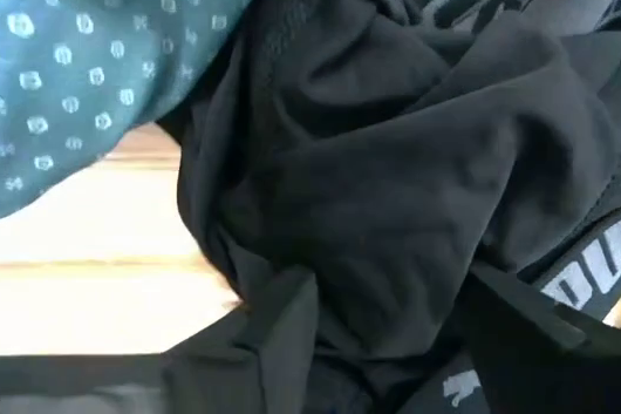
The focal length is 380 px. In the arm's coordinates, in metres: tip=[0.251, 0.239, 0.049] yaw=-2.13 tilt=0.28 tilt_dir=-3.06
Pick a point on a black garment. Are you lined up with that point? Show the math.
Black garment: at (418, 191)
Where the gripper would land: (393, 266)
Offset right in the image ≈ 0.005 m
Offset up in the image ≈ 0.027 m
Image right, in the arm's axes = (cos(yaw), sin(yaw)) = (cos(-2.13), sin(-2.13)) = (-0.531, -0.848)
Image up, in the arm's axes = (-sin(yaw), cos(yaw)) = (0.848, -0.531)
Move = offset right × image right + offset up × image up = 0.005 × (-0.531, -0.848) + 0.027 × (0.848, -0.531) = (0.020, -0.019) m
Goal = tip + move = (0.251, 0.239) + (0.020, -0.019) = (0.271, 0.220) m
Length of the move = √(0.020² + (-0.019)²) = 0.028 m
Lined up (within 0.02 m)? 0.028 ≥ 0.02, so no
